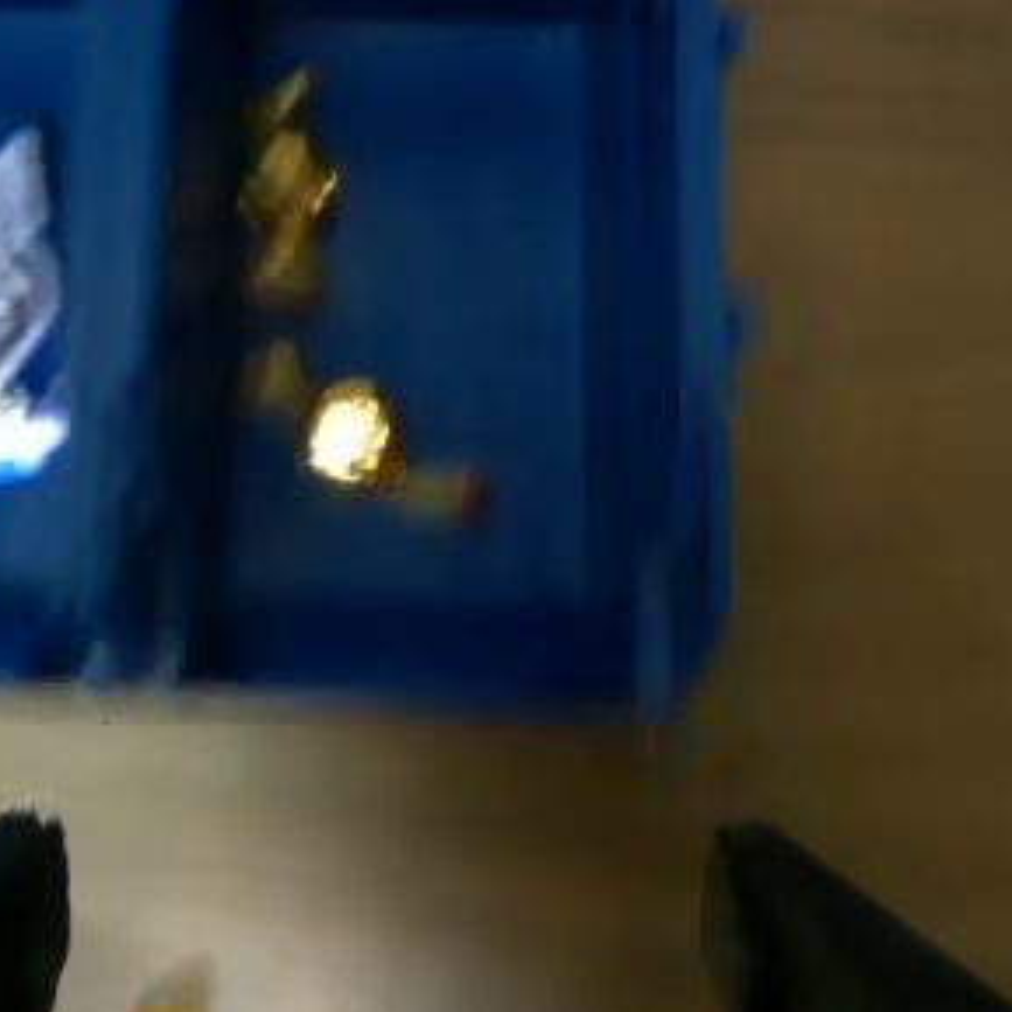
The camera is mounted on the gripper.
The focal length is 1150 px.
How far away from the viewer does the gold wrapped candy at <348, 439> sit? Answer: Around 25.7 cm
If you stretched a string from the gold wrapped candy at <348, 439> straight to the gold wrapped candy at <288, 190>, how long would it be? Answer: Around 6.0 cm
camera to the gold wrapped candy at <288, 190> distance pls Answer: Around 26.5 cm
